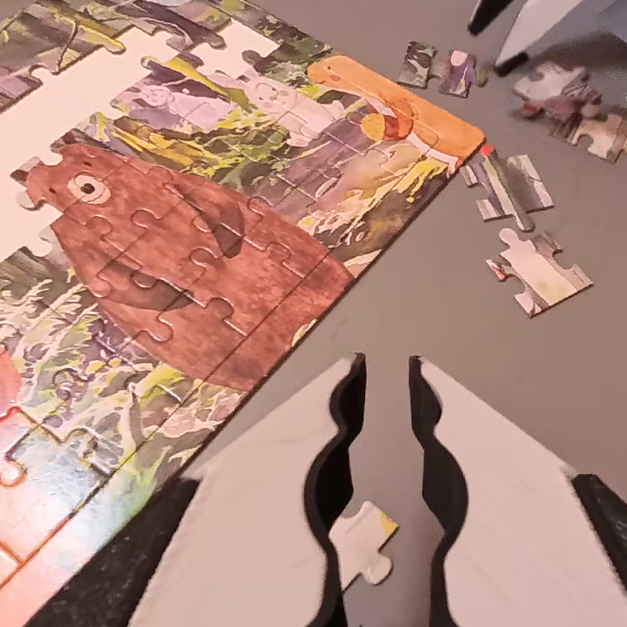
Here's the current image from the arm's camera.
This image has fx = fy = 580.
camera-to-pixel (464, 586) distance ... 6.8 cm.
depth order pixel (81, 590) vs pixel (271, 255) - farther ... Pixel (271, 255).
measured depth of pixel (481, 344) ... 21.9 cm.
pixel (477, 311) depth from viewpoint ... 22.7 cm.
